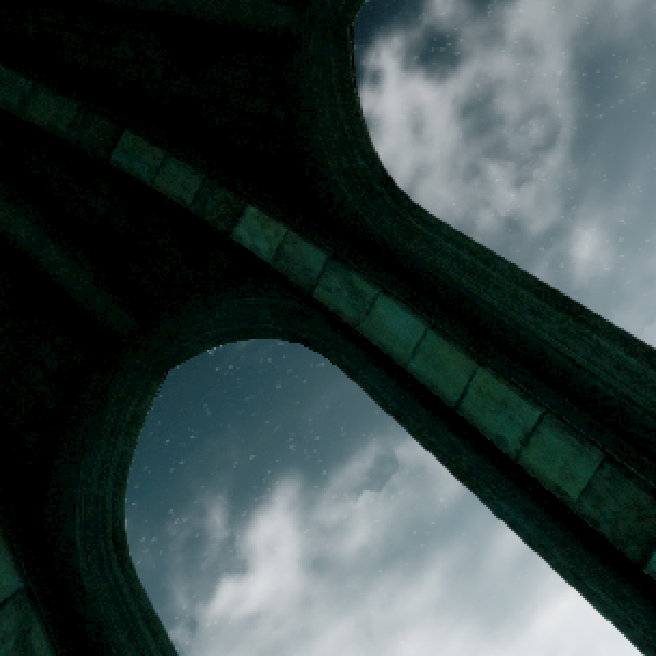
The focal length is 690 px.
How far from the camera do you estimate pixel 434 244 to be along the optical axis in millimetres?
5053

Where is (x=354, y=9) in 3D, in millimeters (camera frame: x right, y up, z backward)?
(220, 2588, -5217)

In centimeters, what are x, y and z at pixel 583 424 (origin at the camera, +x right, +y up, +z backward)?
(143, -49, -414)

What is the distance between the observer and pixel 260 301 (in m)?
5.84

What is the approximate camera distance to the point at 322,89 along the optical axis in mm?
5534

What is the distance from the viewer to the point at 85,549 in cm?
556

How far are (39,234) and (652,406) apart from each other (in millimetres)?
5018

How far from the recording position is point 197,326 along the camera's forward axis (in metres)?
6.15

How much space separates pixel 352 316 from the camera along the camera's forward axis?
16.3 ft

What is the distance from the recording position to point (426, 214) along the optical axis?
17.0 feet

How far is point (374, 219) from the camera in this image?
17.5 feet

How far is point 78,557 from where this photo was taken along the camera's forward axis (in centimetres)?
549

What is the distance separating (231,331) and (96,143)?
200 cm

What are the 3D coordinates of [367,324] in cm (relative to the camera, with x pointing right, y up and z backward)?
(27, 7, -492)
